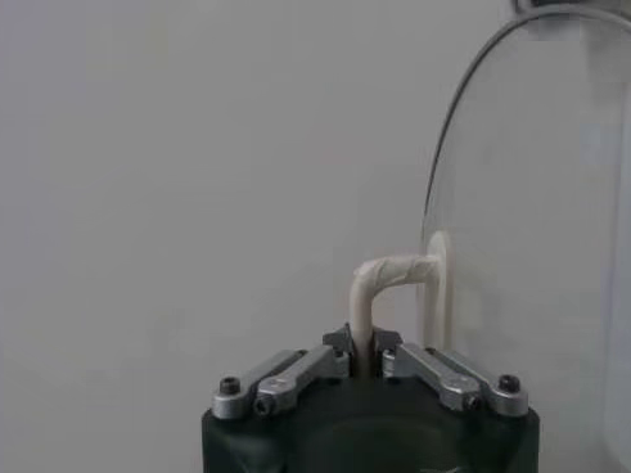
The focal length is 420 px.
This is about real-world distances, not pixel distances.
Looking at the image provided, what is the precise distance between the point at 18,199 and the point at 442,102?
59.4 centimetres

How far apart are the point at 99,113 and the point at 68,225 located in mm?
160

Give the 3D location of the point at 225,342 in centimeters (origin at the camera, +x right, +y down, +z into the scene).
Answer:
(-12.7, 15.0, 60.5)

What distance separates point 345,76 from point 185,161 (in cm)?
24.3

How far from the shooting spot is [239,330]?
0.60 meters

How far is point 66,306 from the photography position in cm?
61.3

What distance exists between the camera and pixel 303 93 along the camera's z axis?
0.57 metres

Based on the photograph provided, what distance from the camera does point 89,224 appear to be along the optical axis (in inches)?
23.53

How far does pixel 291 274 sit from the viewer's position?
58.9 centimetres

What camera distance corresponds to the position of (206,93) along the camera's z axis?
0.57m

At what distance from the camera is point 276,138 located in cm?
57.4

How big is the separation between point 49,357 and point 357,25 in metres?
0.64

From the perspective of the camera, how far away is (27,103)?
58.2 centimetres

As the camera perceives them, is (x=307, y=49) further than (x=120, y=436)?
No

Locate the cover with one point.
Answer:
(591, 230)

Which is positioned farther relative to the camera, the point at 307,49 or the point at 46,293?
the point at 46,293

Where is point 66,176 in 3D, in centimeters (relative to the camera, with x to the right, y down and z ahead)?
(-34.1, -8.2, 59.1)
